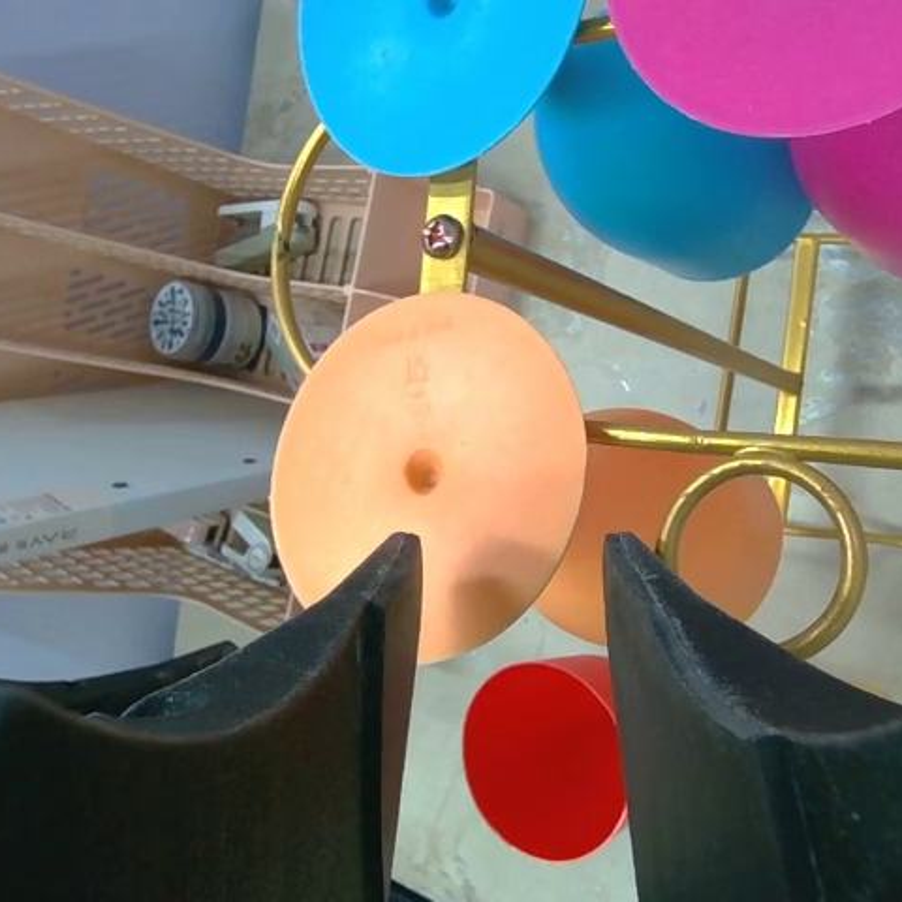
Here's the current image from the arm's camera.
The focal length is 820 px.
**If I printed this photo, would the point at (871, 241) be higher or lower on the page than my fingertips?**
higher

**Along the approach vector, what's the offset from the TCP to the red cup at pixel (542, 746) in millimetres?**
57 mm

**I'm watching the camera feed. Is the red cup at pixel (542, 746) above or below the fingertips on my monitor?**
below

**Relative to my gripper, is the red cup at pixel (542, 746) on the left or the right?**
right

